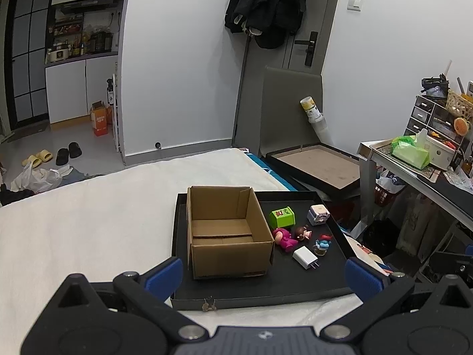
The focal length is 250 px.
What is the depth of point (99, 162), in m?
1.60
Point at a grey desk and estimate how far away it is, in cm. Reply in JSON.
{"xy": [434, 191], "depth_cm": 50.0}
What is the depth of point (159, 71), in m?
1.43
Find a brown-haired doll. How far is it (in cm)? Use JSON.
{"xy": [303, 233], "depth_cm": 61.3}
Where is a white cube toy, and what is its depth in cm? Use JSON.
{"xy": [319, 214], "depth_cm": 65.8}
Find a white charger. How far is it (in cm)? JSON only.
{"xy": [306, 258], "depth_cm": 54.9}
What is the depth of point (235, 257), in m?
0.45
